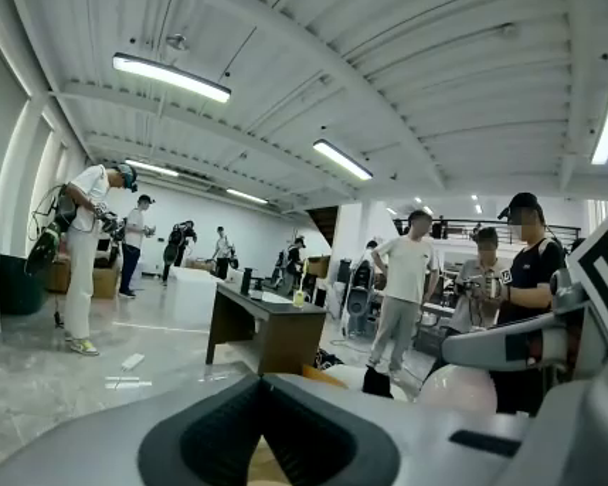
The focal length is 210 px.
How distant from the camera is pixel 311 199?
556.2 centimetres

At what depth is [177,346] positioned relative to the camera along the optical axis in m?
1.663

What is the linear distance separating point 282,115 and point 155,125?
212.5 cm

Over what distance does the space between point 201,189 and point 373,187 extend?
3869 mm

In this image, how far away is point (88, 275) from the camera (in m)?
1.114

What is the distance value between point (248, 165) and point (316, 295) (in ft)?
10.185

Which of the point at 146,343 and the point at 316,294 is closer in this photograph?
the point at 146,343

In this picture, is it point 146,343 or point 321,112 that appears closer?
point 146,343

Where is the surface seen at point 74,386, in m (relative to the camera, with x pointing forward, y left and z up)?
(0.650, 1.361, -0.851)

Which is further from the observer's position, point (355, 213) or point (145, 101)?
point (355, 213)

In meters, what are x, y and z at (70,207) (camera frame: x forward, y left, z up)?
(1.021, 1.695, 0.339)

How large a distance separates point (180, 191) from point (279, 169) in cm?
245.4

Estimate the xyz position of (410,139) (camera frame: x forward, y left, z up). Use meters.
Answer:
(2.494, -1.314, 1.261)

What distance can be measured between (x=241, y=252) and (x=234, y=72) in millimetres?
4153

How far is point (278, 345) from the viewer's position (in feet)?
3.621

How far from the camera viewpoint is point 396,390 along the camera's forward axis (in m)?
1.328

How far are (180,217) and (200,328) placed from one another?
130.04 inches

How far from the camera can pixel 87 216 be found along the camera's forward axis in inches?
43.30

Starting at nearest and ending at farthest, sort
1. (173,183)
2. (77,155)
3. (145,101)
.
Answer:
(145,101) → (77,155) → (173,183)

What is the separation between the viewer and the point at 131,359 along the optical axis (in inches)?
45.75

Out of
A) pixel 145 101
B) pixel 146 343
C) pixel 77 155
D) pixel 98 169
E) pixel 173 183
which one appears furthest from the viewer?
pixel 173 183

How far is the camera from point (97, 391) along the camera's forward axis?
71.8cm

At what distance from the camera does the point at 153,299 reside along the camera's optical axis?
2.922 metres
